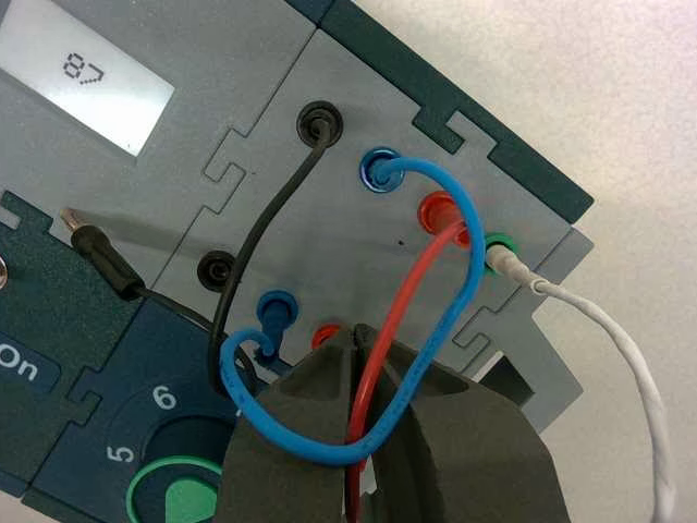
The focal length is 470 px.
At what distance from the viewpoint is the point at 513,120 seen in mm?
225

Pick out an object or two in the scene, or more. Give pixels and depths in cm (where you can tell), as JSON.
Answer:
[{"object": "black plug", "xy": [102, 254], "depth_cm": 12.8}, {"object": "white wire", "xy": [630, 350]}, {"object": "red wire", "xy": [404, 306]}, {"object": "empty black socket", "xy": [218, 267]}, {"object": "blue wire", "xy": [417, 371]}]

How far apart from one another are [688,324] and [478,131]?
0.687ft

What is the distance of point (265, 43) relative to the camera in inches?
5.14

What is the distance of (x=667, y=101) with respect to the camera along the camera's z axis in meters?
0.226

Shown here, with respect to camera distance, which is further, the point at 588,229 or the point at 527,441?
the point at 588,229

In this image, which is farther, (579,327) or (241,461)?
(579,327)

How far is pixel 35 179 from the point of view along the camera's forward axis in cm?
13.9

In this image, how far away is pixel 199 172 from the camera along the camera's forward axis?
0.463 feet

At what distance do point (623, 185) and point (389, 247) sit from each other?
156mm

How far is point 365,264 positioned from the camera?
0.501 feet

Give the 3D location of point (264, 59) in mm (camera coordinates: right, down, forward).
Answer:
(-24, -58, 132)

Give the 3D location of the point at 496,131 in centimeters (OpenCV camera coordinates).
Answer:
(4.4, -3.9, 14.1)

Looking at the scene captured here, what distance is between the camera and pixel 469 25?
0.692 feet

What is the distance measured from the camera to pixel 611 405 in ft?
0.922

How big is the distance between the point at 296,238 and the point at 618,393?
234 mm

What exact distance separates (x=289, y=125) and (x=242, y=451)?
9.7 cm

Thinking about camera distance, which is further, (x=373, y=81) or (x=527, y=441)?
(x=373, y=81)
